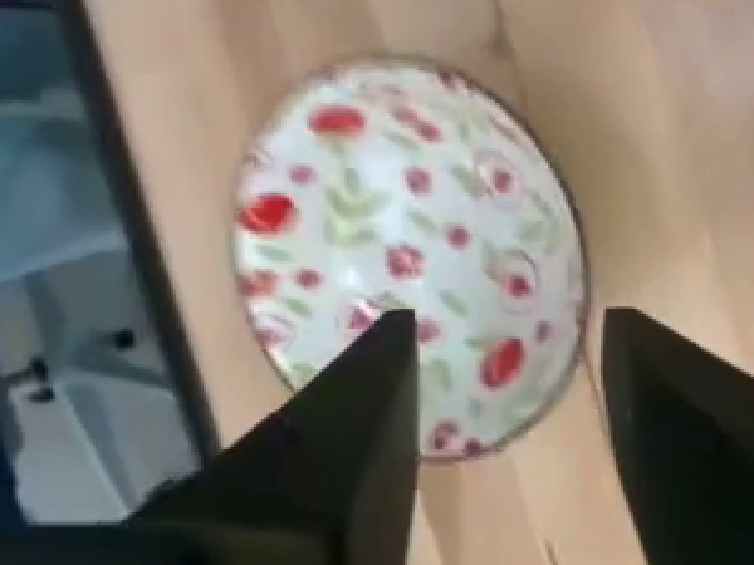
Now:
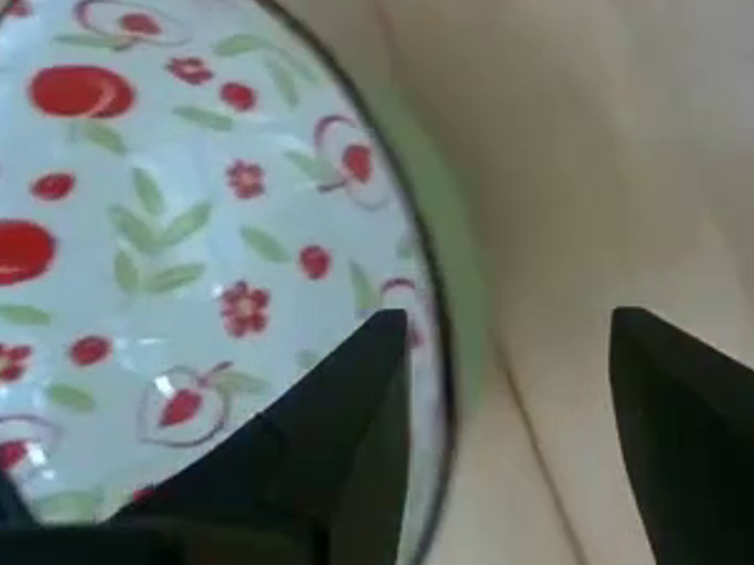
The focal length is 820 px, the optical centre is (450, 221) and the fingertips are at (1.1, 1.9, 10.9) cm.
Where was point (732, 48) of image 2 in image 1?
[729, 144]
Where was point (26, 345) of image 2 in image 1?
[275, 273]
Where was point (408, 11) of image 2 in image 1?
[540, 93]
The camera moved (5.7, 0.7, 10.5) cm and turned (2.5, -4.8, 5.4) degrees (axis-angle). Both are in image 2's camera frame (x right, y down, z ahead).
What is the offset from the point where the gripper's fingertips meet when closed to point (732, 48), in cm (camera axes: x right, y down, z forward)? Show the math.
Same point in image 1: (729, 144)
Lens distortion: small
With the camera's turn undone = (729, 144) rotated by (-2.5, 4.8, -5.4) degrees = (800, 148)
Disparity in y = 148 - 48 = 100 px
Pixels from centre = 148 - 221 = -73 px
Depth = (focal length * move down - pixels from centre * move ahead) / disparity = (820 * 0.7 - (-73) * 10.5) / 100 = (574 - (-766.5)) / 100 = 1340.5 / 100 = 13.4 cm
Right of the camera = (x - centre x) * depth / focal length = (732 - 450) * 13.4 / 820 = 4.6 cm
Down from the camera = (y - centre y) * depth / focal length = (48 - 221) * 13.4 / 820 = -2.8 cm
From the fingertips = (right, down, depth) - fingertips = (4.6, -2.8, 13.4) - (1.1, 1.9, 10.9) = (3.5, -4.7, 2.5) cm
If I closed now, would that point be between the fingertips? no
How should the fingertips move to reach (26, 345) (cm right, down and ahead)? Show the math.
Same point in image 1: (275, 273)
Lens distortion: small
With the camera's turn undone = (275, 273) rotated by (-2.5, 4.8, -5.4) degrees = (352, 321)
Disparity in x = 352 - 26 = 326 px
Pixels from centre = 352 - 450 = -98 px
Depth = (focal length * move right - pixels from centre * move ahead) / disparity = (820 * 5.7 - (-98) * 10.5) / 326 = (4674 - (-1029)) / 326 = 5703 / 326 = 17.5 cm
Right of the camera = (x - centre x) * depth / focal length = (26 - 450) * 17.5 / 820 = -9.0 cm
Down from the camera = (y - centre y) * depth / focal length = (345 - 221) * 17.5 / 820 = 2.6 cm
From the fingertips = (right, down, depth) - fingertips = (-9.0, 2.6, 17.5) - (1.1, 1.9, 10.9) = (-10.1, 0.7, 6.6) cm
If I closed now, would that point be between the fingertips? no
